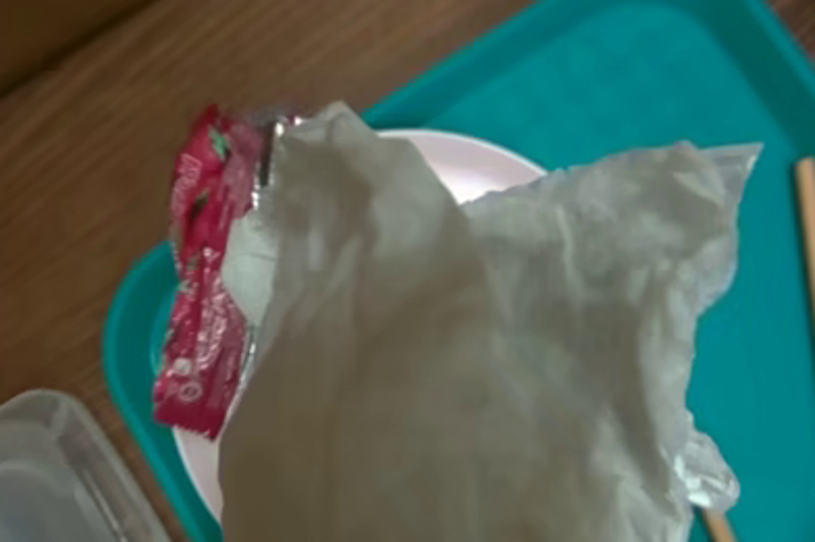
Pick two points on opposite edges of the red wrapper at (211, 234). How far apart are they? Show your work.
Real size ≈ 12.8 cm
Opposite edges: (195, 431), (221, 113)
Apparent size = √((221 − 195)² + (431 − 113)²) = 319 px
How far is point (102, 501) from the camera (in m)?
0.281
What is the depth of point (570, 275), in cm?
8.5
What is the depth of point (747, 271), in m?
0.264
